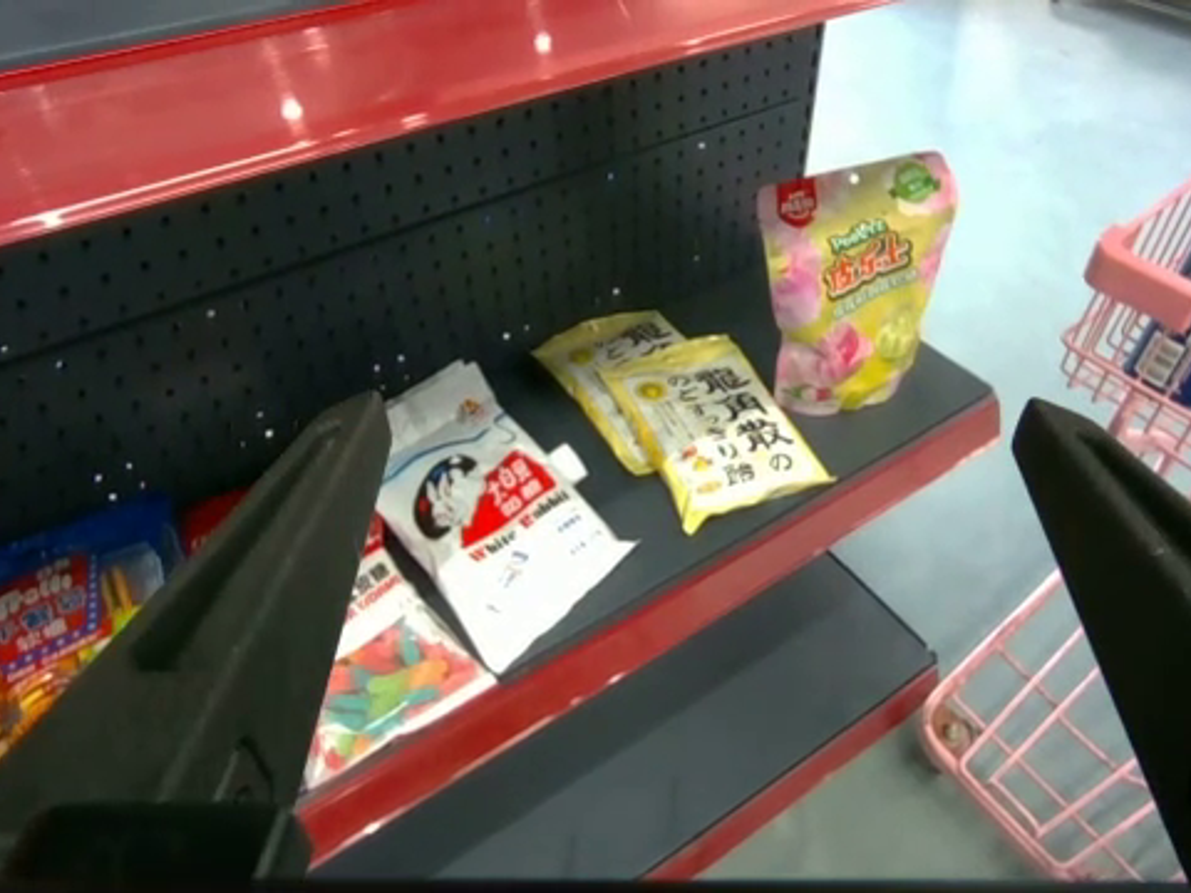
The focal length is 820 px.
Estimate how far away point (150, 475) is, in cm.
63.2
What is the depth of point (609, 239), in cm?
75.8
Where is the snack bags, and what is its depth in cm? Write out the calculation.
Pixel: (859, 249)
Edge pixels: (854, 165), (875, 404)
Size in pixels = √((875 - 854)² + (404 - 165)²) = 240 px
Actual size ≈ 20.4 cm
Distance = focal length · actual size / size in pixels = 820 · 20.4 / 240 = 69.7 cm
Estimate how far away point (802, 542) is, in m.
0.654
